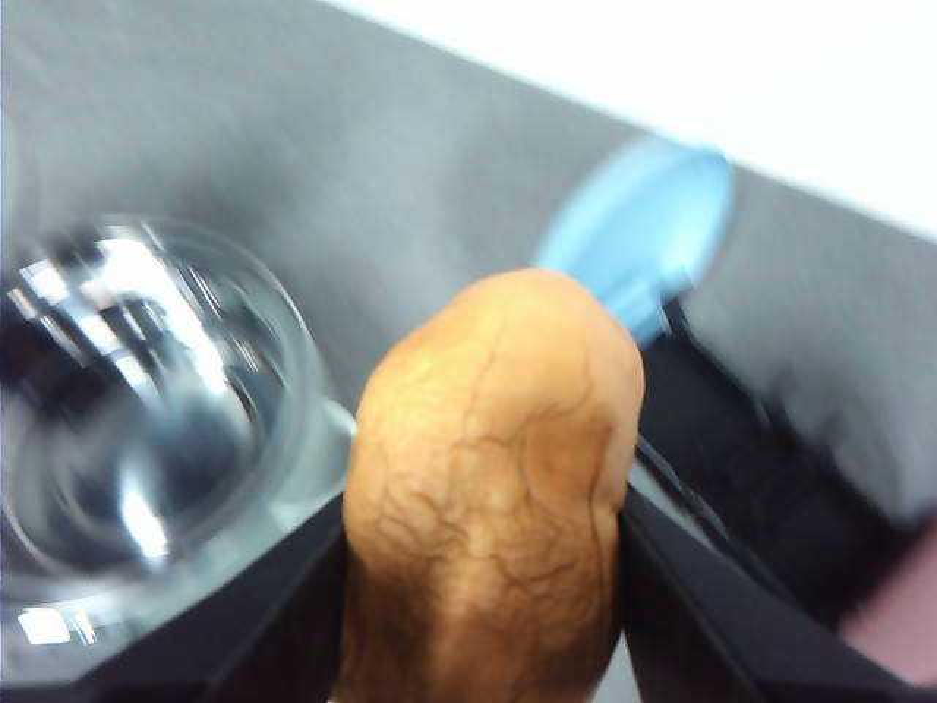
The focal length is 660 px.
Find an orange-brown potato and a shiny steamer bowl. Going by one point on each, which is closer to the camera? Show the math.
Orange-brown potato: at (492, 492), depth: about 9.7 cm
Shiny steamer bowl: at (133, 425), depth: about 46.3 cm
Comparison: 9.7 < 46.3
Answer: orange-brown potato
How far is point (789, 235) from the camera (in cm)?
63.0
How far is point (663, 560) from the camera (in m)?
0.10
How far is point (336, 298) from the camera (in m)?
0.56
